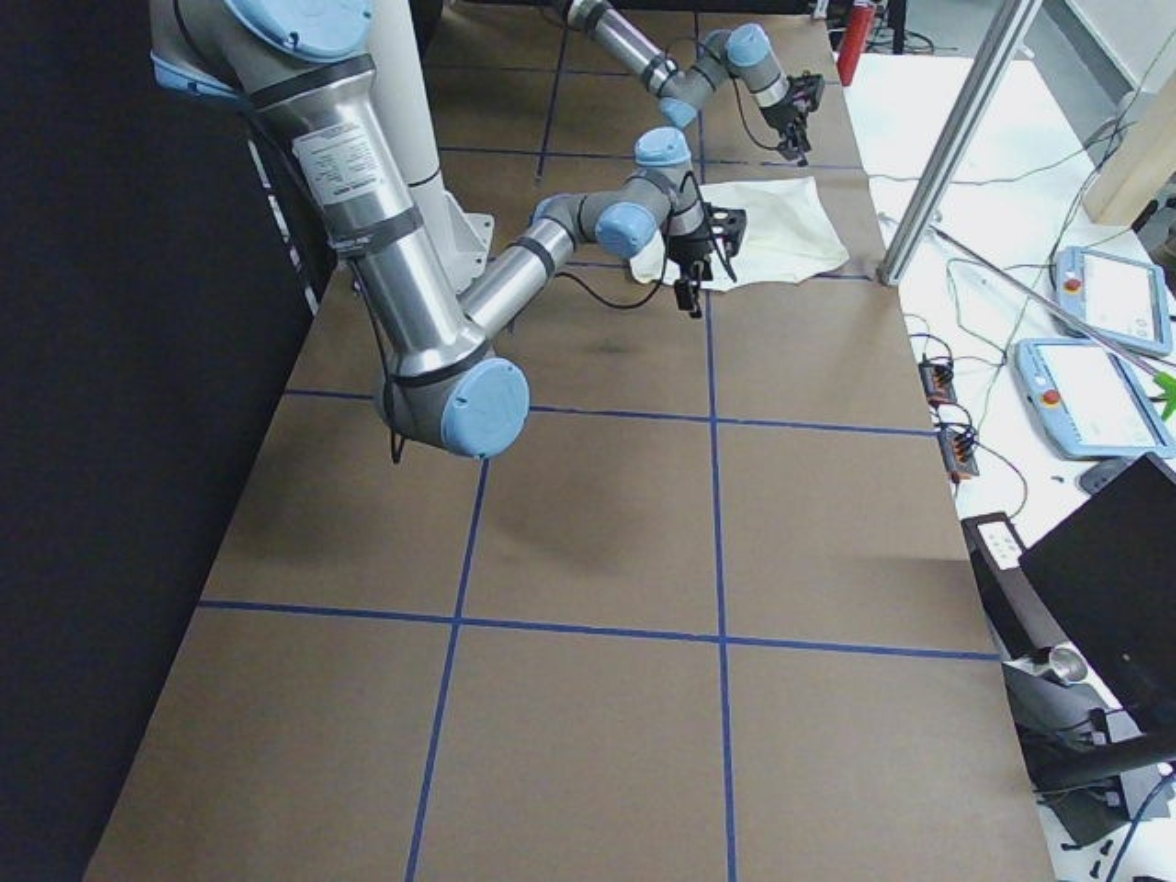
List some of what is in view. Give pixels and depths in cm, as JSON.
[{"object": "black monitor", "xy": [1110, 566], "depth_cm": 86.0}, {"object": "aluminium frame post", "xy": [947, 158], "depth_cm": 119.0}, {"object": "metal reacher grabber tool", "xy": [1164, 394], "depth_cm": 132.8}, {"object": "red fire extinguisher", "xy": [859, 32], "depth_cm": 196.9}, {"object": "wooden board", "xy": [1142, 169], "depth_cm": 160.0}, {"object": "metal cup", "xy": [1070, 664], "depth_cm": 106.3}]
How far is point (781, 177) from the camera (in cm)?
165.3
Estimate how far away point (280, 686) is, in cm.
96.5
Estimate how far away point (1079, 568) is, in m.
0.910
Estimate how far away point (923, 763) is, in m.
0.911
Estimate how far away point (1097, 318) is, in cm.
150.2
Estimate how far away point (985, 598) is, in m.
1.080
